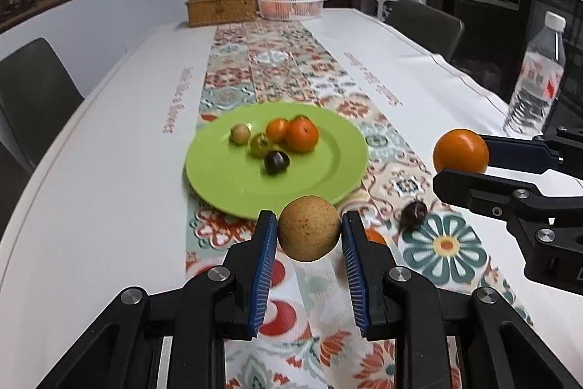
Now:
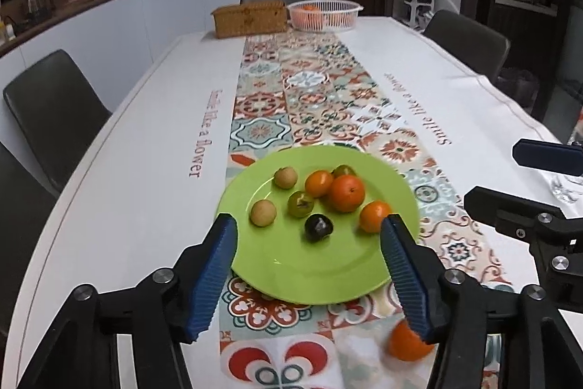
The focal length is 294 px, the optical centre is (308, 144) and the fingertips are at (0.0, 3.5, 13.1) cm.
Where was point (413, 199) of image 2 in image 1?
[364, 145]
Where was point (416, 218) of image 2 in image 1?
[366, 158]
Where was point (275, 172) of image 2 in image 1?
[237, 125]
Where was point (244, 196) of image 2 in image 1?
[212, 143]
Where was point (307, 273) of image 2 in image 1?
[266, 197]
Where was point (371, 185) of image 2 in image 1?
[325, 131]
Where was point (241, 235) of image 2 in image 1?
[208, 173]
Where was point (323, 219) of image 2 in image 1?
[281, 154]
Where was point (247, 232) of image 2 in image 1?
[214, 170]
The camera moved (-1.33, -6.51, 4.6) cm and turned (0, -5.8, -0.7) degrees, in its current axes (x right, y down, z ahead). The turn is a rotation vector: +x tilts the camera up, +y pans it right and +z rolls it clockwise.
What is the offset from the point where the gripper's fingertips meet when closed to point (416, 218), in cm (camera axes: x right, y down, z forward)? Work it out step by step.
Same point in image 1: (366, 158)
Lens distortion: too large to triangulate
Estimated depth ~ 28.7 cm
Right of the camera ~ 11.3 cm
Down from the camera ~ 7.8 cm
From the fingertips = (right, down, depth) - fingertips = (11.3, 7.8, 28.7) - (0.0, 3.5, 13.1) = (11.3, 4.3, 15.6) cm
Would the fingertips close on that exact spot? no
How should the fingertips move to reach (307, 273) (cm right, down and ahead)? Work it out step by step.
Same point in image 1: (266, 197)
Lens distortion: too large to triangulate
Estimated depth ~ 25.7 cm
Right of the camera ~ -0.1 cm
Down from the camera ~ 12.1 cm
From the fingertips = (right, down, depth) - fingertips = (-0.1, 12.1, 25.7) - (0.0, 3.5, 13.1) = (-0.1, 8.6, 12.6) cm
Would the fingertips close on that exact spot? no
